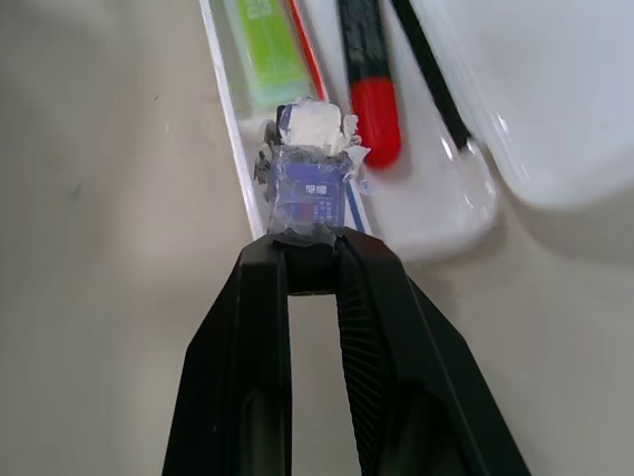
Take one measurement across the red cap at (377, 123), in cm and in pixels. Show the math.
Physical size ~ 3.6 cm
Endpoints: (370, 78), (384, 167)
Size in pixels = sqrt((384 - 370)**2 + (167 - 78)**2) = 90 px
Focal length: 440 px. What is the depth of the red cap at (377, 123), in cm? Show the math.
Distance from the camera = focal length * physical size / size in pixels = 440 * 3.6 / 90 = 17.6 cm
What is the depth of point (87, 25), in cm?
21.2
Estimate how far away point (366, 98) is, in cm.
17.2
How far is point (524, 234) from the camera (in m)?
0.165
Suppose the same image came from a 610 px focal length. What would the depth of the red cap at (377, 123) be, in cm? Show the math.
Distance from the camera = focal length * physical size / size in pixels = 610 * 3.6 / 90 = 24.4 cm
